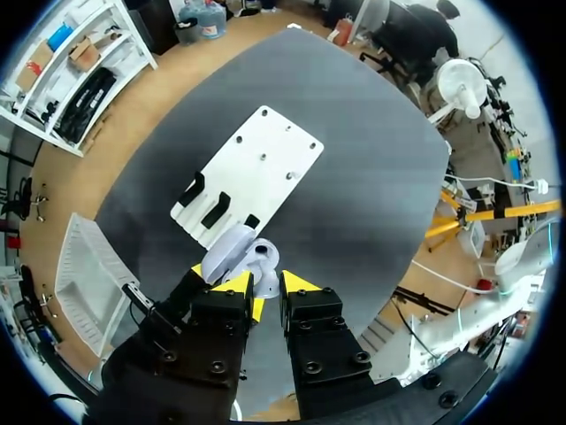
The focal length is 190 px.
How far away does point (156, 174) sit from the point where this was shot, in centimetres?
Roughly 34.2 cm from the viewpoint.

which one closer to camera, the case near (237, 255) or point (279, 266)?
the case near (237, 255)

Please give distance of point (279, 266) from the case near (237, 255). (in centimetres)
They're about 23.2 cm apart.

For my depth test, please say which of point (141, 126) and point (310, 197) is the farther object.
That's point (141, 126).

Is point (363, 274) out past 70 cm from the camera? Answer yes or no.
No.

